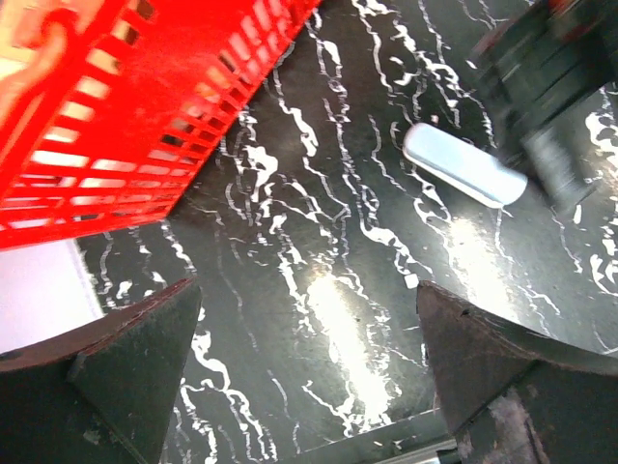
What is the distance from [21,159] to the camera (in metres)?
0.175

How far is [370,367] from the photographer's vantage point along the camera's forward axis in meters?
0.371

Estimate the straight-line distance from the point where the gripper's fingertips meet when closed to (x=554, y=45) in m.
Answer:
0.152

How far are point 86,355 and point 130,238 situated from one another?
0.375 metres

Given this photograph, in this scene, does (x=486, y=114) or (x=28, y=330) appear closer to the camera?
(x=486, y=114)

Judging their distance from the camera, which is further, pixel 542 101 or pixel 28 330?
pixel 28 330

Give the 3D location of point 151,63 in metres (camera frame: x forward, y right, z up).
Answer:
(0.223, -0.095, 0.103)

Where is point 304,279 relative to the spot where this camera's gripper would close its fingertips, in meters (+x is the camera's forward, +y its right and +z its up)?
(0.232, -0.004, -0.025)

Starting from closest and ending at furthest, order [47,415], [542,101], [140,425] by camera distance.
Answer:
[47,415]
[140,425]
[542,101]

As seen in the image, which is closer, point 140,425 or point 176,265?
point 140,425

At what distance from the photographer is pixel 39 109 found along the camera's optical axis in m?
0.164

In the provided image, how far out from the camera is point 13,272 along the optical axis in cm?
38.3

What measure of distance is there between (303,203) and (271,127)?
0.280 feet

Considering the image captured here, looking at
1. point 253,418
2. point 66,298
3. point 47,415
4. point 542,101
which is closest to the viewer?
point 47,415

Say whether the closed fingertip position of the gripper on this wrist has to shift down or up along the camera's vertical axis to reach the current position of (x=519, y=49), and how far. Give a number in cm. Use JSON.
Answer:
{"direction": "up", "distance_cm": 10.3}

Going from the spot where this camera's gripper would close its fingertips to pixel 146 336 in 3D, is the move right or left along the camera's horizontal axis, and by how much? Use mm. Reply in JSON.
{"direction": "left", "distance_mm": 42}

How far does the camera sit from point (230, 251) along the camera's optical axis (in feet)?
1.296

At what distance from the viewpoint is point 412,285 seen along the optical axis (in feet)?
1.190

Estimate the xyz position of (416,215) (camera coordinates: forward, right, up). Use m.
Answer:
(0.362, 0.102, 0.020)

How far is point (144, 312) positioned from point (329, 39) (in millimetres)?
355

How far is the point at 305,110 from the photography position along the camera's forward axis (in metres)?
0.380

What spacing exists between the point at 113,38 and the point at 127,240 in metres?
0.272

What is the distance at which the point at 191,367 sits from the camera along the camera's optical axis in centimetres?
40.4

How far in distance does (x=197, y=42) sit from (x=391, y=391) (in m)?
0.342

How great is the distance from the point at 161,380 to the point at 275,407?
0.308m

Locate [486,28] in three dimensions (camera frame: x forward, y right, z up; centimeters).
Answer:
(34.9, 16.5, 19.4)

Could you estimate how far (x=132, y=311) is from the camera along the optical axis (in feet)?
0.337
